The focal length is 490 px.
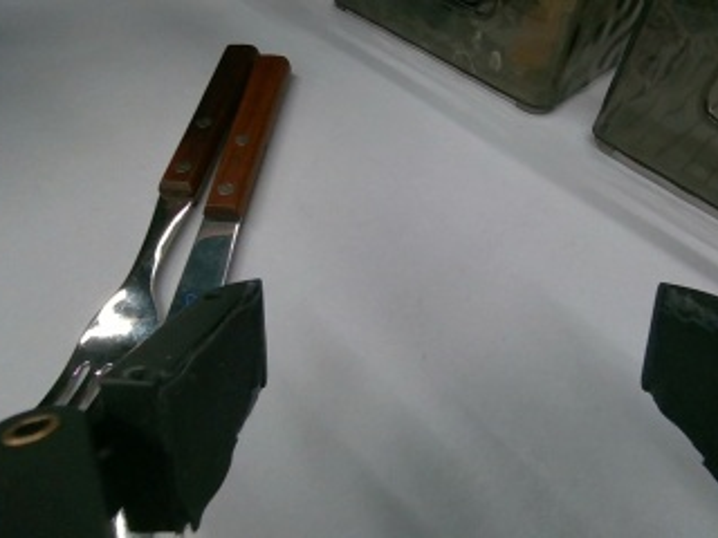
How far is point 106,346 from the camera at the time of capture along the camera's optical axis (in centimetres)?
14.9

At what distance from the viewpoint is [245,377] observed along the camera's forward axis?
0.287ft

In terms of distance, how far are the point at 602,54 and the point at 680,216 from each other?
0.292 ft

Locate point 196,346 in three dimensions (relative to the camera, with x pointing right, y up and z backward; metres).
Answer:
(-0.023, -0.011, -0.073)

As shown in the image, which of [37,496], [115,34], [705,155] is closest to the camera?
[37,496]

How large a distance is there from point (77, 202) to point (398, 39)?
17.0cm

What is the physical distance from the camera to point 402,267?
16.5cm

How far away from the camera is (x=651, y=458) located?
0.398 ft

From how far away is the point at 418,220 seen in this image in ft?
0.582

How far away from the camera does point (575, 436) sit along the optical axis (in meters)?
0.127

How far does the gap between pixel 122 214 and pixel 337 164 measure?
8.1 centimetres

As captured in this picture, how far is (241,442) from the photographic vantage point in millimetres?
132

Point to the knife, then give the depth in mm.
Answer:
[229,178], 180 mm

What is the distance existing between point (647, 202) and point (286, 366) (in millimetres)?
146

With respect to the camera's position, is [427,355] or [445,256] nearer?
[427,355]

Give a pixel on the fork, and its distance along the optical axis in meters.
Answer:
[122, 319], 0.155 meters

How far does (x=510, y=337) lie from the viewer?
0.480 feet

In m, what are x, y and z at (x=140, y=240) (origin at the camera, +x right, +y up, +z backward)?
(-0.075, 0.010, -0.177)

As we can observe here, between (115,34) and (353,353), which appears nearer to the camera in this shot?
(353,353)
